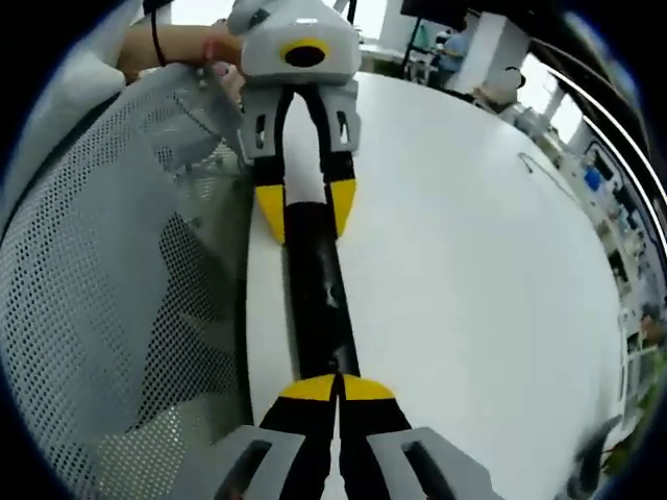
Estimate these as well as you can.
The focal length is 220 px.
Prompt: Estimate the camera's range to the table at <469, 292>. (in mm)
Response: Roughly 175 millimetres from the viewpoint.

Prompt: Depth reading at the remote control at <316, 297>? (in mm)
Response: Around 137 millimetres.

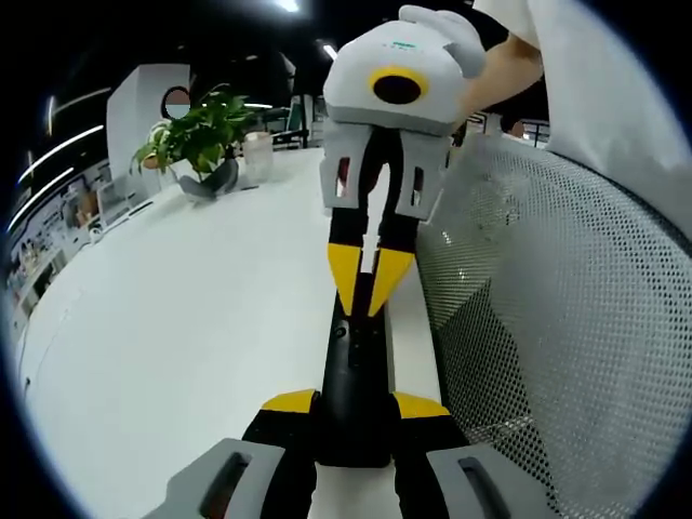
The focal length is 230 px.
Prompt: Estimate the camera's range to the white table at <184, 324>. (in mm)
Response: Roughly 164 millimetres from the viewpoint.

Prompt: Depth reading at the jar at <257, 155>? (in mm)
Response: Around 474 millimetres.

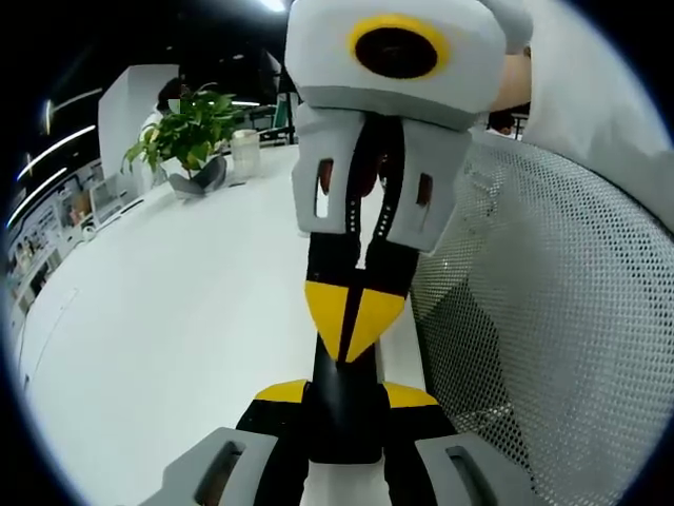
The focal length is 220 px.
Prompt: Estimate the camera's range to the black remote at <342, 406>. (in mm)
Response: Roughly 95 millimetres from the viewpoint.

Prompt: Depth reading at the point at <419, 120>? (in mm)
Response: Around 77 millimetres.

